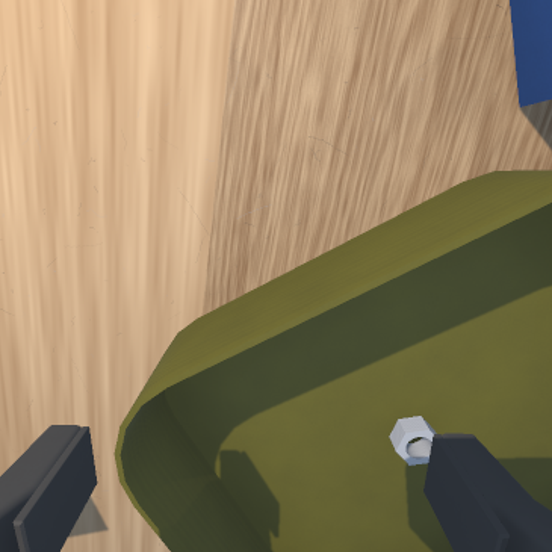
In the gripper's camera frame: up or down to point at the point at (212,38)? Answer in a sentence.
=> To line up on the point at (212,38), the camera view shows the gripper should go up.
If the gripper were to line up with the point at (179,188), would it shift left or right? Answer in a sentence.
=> With respect to the fingers, the point at (179,188) is located on the left.
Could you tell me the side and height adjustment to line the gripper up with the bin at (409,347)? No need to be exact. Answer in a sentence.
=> To center the bin on the tool axis, the gripper moves 69 millimeters to the right and 1 millimeter up.
